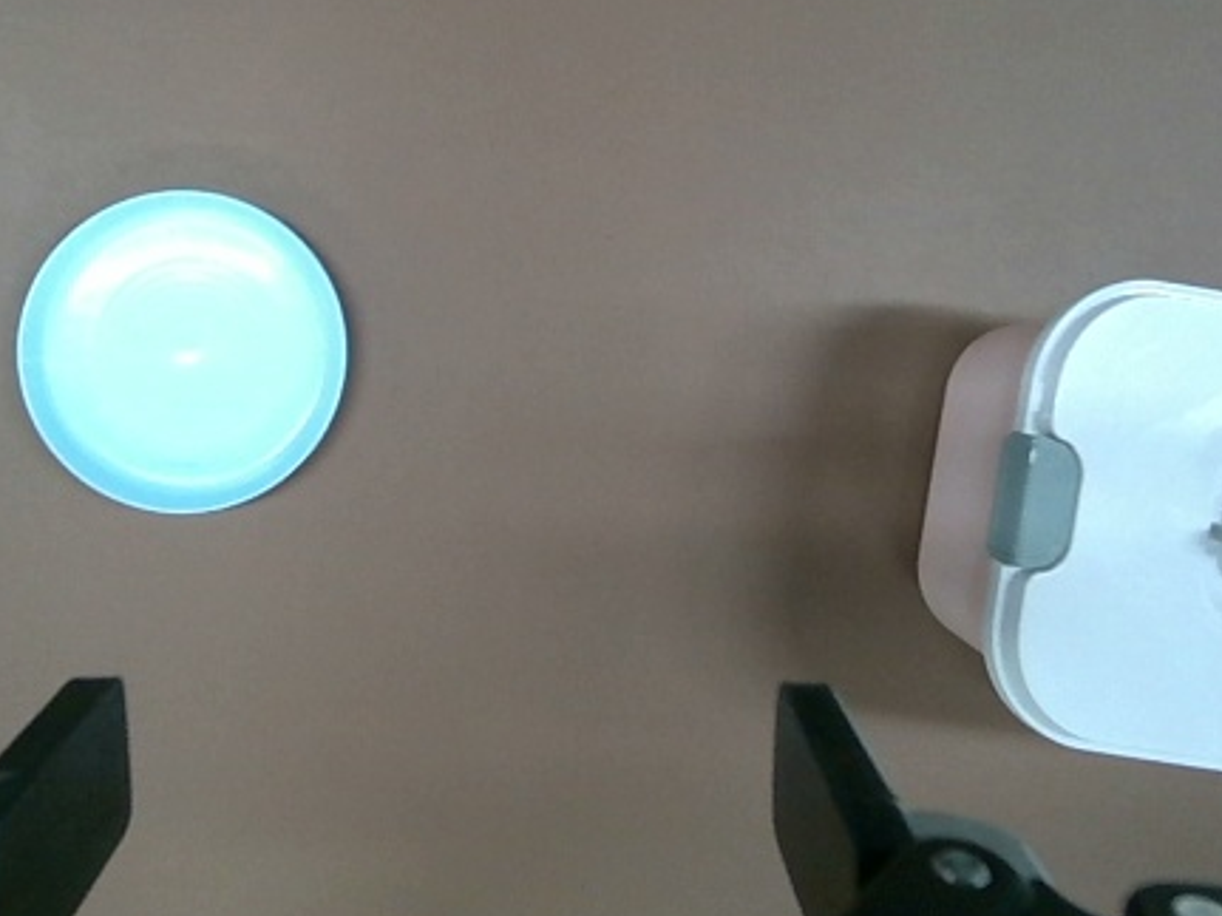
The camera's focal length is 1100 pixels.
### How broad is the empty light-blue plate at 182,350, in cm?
18.9 cm.

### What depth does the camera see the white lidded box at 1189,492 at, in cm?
54.2 cm.

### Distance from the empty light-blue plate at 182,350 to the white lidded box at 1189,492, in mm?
544 mm.

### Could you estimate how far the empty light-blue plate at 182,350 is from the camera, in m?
0.644 m.

